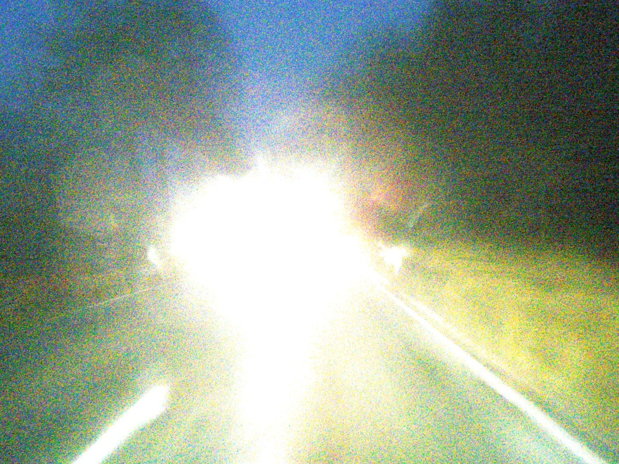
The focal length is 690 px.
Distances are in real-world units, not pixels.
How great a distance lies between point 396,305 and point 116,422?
10385mm

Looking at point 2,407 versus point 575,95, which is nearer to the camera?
point 2,407

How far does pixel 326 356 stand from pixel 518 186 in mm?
18361

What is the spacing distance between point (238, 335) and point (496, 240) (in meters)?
20.3

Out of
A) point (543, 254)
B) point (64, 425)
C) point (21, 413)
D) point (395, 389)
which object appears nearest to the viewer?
point (64, 425)

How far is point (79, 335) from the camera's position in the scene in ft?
35.4

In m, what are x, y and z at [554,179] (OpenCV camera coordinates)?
(7.45, -1.53, 20.64)

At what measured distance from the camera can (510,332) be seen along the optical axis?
368 inches

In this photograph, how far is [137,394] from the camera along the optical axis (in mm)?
6757

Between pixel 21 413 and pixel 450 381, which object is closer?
pixel 21 413

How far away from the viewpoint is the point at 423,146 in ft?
135

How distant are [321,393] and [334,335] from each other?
4.22 metres

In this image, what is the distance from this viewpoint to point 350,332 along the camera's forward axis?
11399mm

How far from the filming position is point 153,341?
10.4 meters

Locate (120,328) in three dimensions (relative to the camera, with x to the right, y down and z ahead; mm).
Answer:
(-3189, 1550, 11746)

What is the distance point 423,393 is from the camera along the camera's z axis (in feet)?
22.6

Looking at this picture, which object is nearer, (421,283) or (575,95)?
(421,283)

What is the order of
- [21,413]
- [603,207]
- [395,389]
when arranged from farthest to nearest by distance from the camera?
[603,207] → [395,389] → [21,413]

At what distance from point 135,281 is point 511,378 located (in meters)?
19.4

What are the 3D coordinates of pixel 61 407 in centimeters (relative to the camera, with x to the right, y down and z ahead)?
(-230, 156, 650)

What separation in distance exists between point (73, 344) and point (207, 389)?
3933 mm

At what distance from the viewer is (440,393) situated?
6.79 m

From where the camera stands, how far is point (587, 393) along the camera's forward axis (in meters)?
6.03
